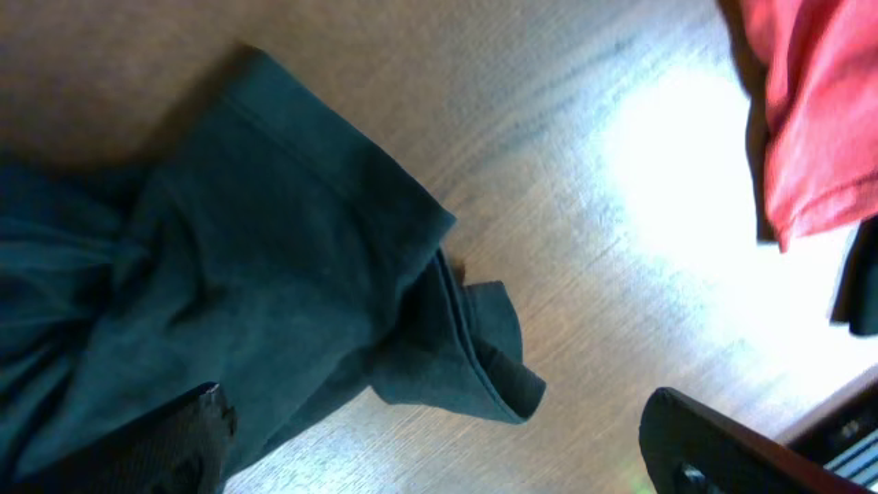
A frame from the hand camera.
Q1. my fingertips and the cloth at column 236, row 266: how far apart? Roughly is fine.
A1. About 10 centimeters from the cloth at column 236, row 266.

